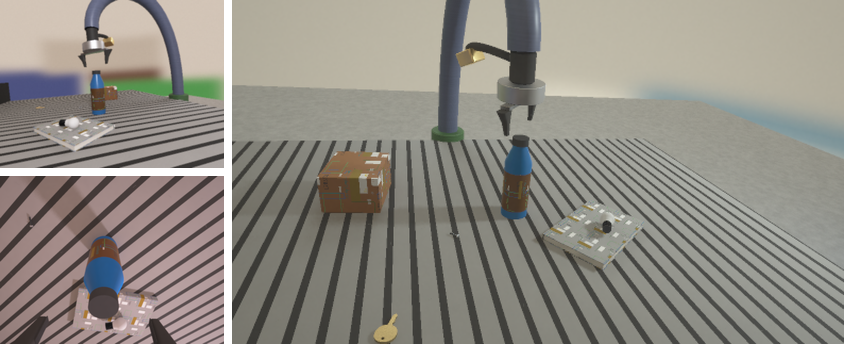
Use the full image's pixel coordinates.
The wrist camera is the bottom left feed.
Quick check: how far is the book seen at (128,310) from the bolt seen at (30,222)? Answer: 265 millimetres
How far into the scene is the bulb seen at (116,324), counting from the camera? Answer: 325 millimetres
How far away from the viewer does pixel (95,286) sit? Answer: 154 millimetres
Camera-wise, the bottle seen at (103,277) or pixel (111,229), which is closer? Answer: the bottle seen at (103,277)
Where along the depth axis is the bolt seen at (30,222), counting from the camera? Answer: 250 millimetres
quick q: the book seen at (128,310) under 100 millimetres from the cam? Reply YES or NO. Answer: NO
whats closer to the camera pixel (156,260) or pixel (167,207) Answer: pixel (167,207)
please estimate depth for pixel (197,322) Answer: 382 millimetres
